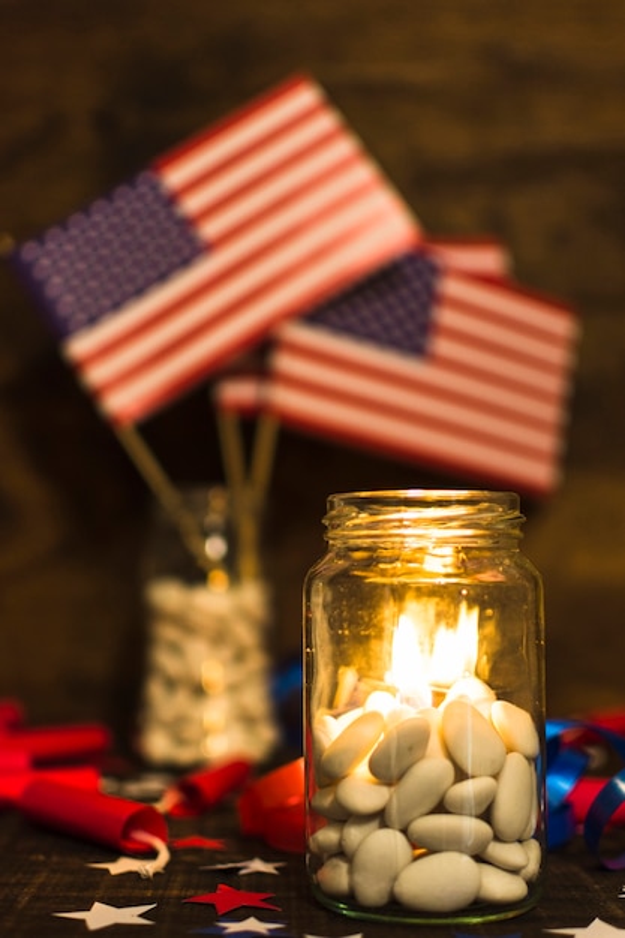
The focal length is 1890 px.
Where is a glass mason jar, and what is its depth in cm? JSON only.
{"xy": [424, 709], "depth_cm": 54.7}
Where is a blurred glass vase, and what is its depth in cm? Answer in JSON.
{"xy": [204, 648], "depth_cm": 82.8}
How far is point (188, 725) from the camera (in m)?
0.828
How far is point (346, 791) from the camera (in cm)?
54.3
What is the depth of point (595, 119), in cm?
95.6
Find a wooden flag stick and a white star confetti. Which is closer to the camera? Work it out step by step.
Wooden flag stick: at (240, 495), depth ≈ 90.4 cm
White star confetti: at (110, 916), depth ≈ 55.2 cm
Depths: 55.2 < 90.4
Answer: white star confetti
